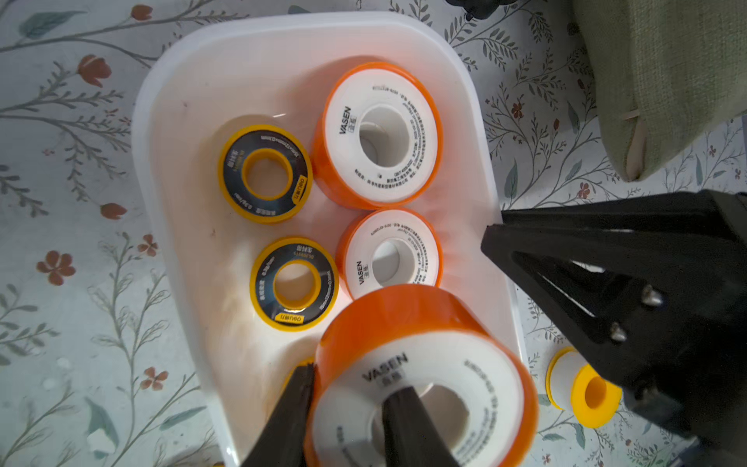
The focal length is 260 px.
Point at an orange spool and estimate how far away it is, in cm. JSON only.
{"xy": [405, 337], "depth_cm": 6.7}
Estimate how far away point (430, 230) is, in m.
0.171
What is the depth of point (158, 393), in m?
0.157
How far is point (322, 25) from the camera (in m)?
0.124
